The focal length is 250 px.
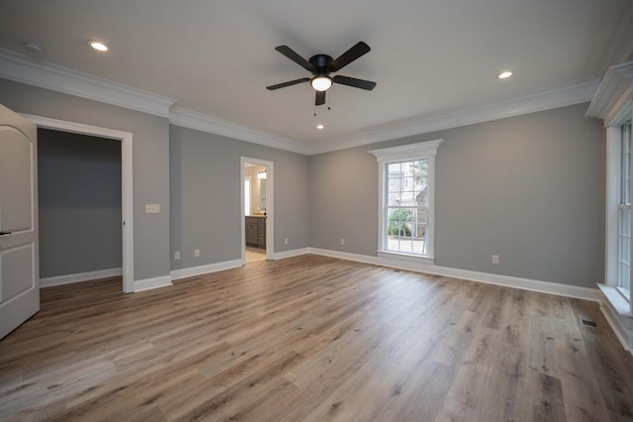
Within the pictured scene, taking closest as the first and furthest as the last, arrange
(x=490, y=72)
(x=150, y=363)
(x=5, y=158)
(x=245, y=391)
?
(x=245, y=391), (x=150, y=363), (x=5, y=158), (x=490, y=72)

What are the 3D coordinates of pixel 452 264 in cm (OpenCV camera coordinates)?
(232, 92, 429)

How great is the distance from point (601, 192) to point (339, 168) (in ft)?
13.6

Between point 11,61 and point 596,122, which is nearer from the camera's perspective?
point 11,61

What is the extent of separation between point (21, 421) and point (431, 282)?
168 inches

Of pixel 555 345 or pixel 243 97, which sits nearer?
pixel 555 345

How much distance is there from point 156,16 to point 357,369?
323 centimetres

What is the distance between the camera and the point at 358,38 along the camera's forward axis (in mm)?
2348

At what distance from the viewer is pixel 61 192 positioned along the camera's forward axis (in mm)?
3977

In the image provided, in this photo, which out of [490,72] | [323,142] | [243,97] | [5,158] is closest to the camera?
[5,158]

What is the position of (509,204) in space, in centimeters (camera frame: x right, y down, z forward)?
(289, -10, 377)

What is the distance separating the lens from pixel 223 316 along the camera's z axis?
2748 mm

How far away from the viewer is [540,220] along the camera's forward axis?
3.54m

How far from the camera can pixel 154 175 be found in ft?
12.1

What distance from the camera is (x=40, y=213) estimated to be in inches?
149

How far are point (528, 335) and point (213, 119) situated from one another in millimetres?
5195

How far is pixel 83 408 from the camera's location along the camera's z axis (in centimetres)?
149

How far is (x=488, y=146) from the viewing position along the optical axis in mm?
3953

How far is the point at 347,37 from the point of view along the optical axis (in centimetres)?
233

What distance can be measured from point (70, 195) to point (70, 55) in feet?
7.85

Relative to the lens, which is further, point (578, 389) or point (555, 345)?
point (555, 345)

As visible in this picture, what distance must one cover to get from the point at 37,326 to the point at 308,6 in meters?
3.88

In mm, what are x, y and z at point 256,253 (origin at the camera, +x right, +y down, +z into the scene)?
(-1567, 1101, 6594)
